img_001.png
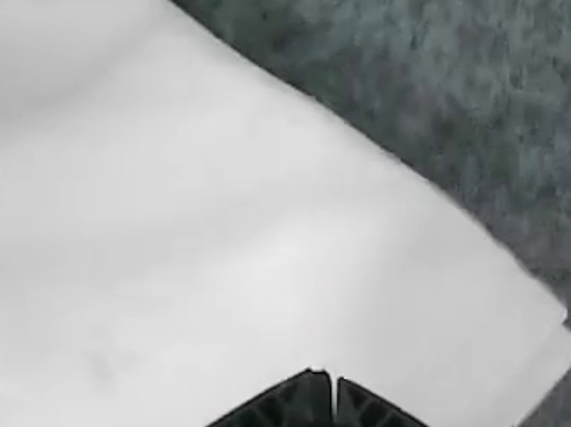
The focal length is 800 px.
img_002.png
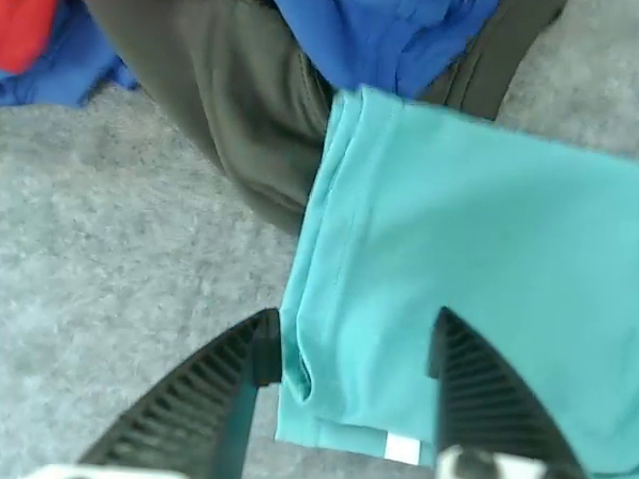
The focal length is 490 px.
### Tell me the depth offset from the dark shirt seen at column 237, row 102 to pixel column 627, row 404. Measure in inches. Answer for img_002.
Around 1.6in.

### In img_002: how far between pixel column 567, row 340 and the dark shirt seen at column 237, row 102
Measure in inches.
Around 6.2in.

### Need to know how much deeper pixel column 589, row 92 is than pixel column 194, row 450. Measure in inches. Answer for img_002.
Around 4.1in.

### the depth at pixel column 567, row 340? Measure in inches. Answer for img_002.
Around 7.8in.

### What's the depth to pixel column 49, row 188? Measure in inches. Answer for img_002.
Around 7.2in.

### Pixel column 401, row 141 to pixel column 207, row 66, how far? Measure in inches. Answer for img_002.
Around 2.7in.

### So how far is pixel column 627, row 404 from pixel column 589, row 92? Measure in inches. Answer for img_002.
Around 5.0in.

